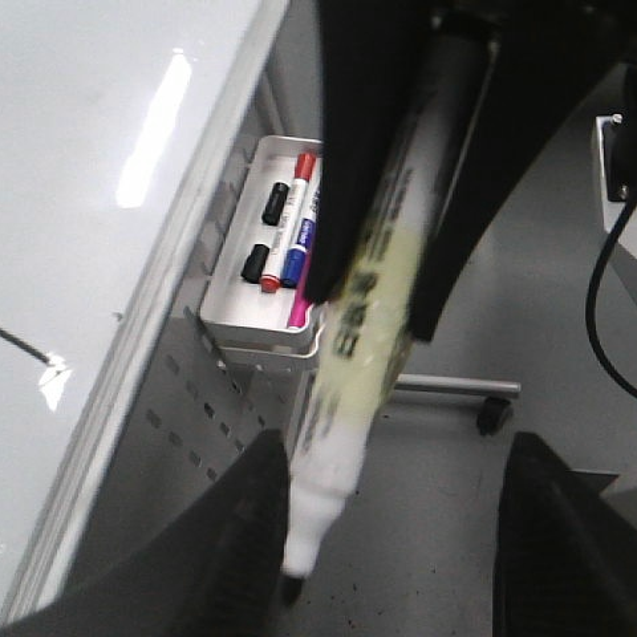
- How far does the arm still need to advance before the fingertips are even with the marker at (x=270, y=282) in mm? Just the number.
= 396
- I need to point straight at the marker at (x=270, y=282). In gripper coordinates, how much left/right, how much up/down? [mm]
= left 95 / down 103
